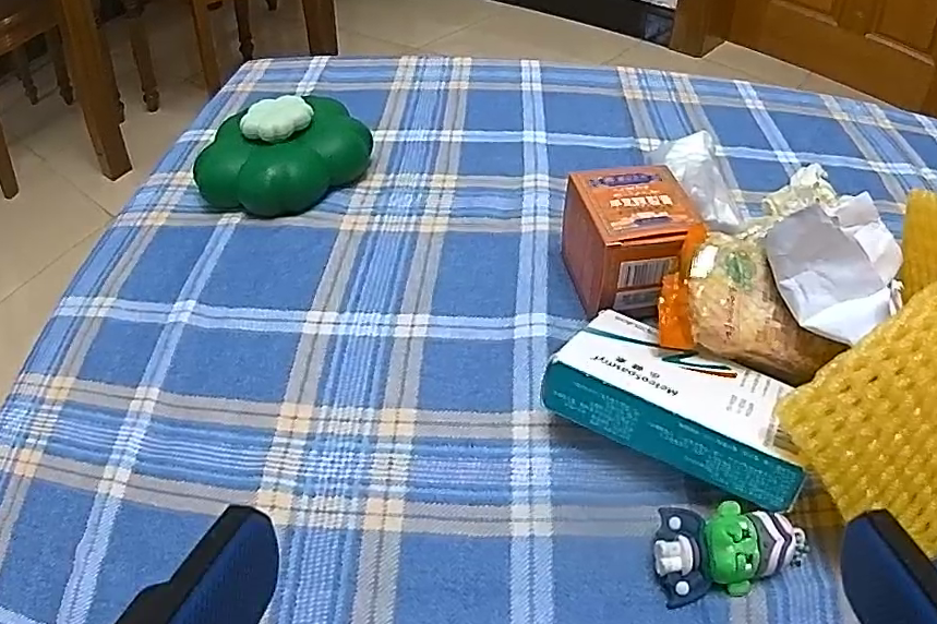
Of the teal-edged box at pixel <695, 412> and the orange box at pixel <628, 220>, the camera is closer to the teal-edged box.
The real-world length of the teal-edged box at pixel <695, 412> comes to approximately 3.3 inches.
